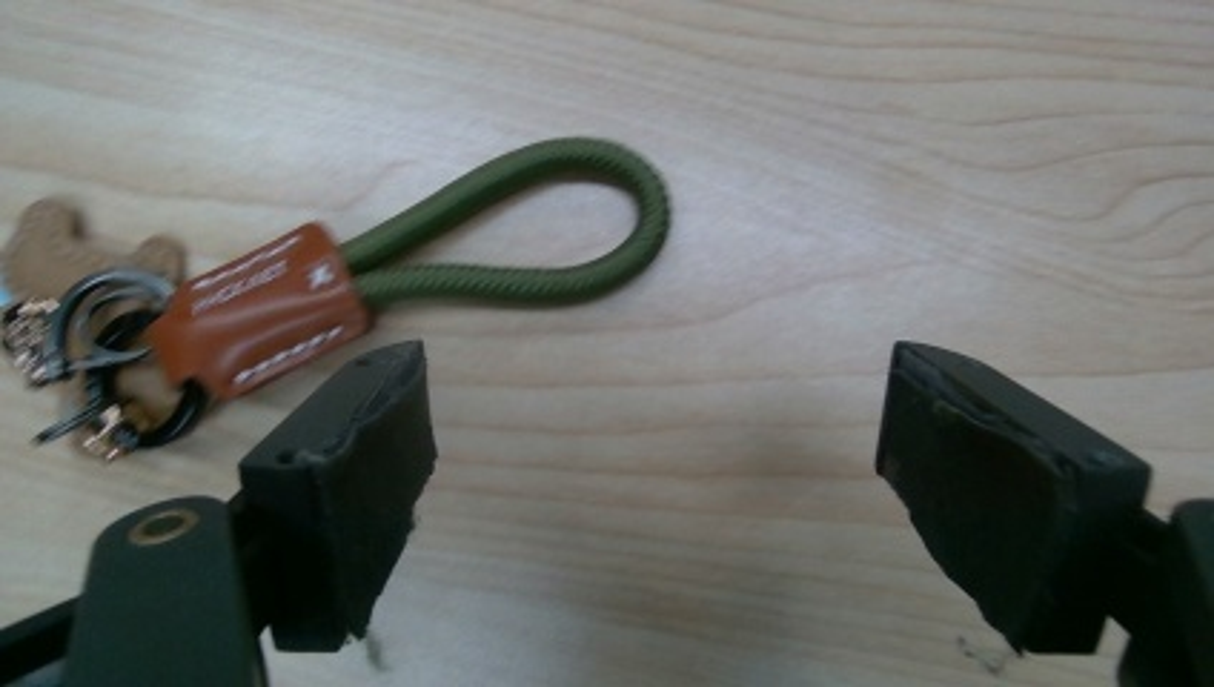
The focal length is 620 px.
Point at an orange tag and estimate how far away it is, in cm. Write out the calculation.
Pixel: (259, 316)
Edges: (161, 364), (348, 271)
Apparent span = sqrt((348 - 161)^2 + (364 - 271)^2) = 209 px
True span: about 3.8 cm
Distance = focal length * true span / apparent span = 620 * 3.8 / 209 = 11.3 cm
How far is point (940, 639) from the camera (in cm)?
12.5
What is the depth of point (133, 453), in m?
0.133
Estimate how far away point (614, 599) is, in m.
0.128
